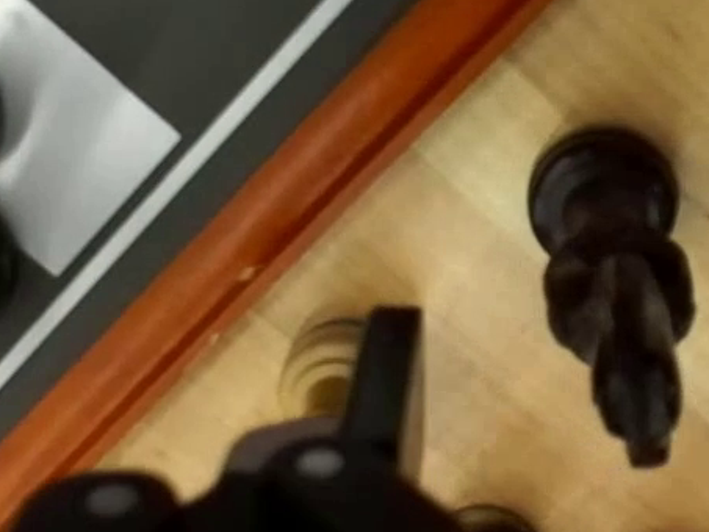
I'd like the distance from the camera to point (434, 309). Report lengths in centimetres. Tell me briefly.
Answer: Along the camera's viewing axis, point (434, 309) is 24.0 centimetres out.
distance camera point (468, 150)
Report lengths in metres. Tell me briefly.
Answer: From the viewpoint of this photo, point (468, 150) is 0.225 metres away.
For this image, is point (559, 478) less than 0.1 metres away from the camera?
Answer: no
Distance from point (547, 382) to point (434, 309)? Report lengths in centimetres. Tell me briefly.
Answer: The distance separating point (434, 309) and point (547, 382) is roughly 2.9 centimetres.
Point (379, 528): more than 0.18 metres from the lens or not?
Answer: no
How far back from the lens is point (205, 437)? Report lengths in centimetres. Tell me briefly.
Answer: In camera coordinates, point (205, 437) has a depth of 26.0 centimetres.
